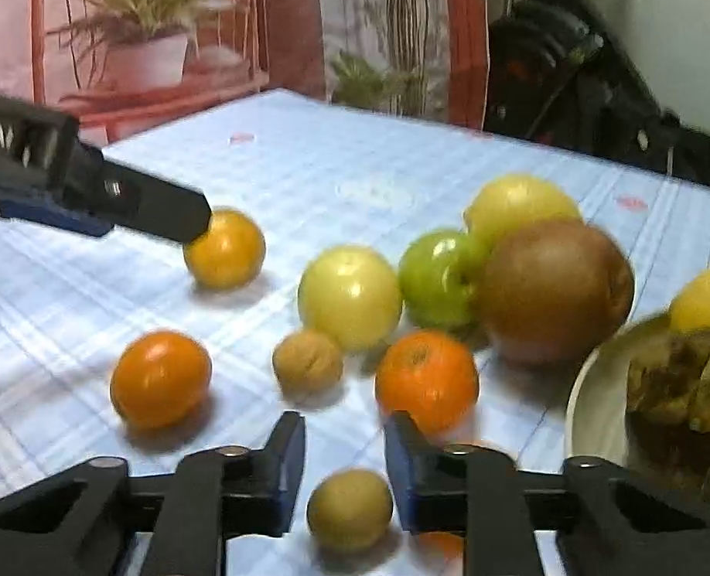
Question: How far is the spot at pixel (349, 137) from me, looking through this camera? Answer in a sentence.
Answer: Looking through the camera, the spot at pixel (349, 137) is about 0.518 m away.

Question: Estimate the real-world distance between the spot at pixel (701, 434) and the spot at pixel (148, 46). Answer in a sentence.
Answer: The spot at pixel (148, 46) lies at a distance from the spot at pixel (701, 434) of about 0.960 m.

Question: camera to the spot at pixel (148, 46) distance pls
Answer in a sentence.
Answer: From where the picture was taken, the spot at pixel (148, 46) is about 0.866 m away.

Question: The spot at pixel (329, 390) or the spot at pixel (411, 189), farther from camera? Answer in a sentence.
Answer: Between the spot at pixel (329, 390) and the spot at pixel (411, 189), the one lying at greater depth is the spot at pixel (411, 189).

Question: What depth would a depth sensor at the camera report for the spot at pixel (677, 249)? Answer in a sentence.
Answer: The spot at pixel (677, 249) has a depth from the camera of 0.327 m.

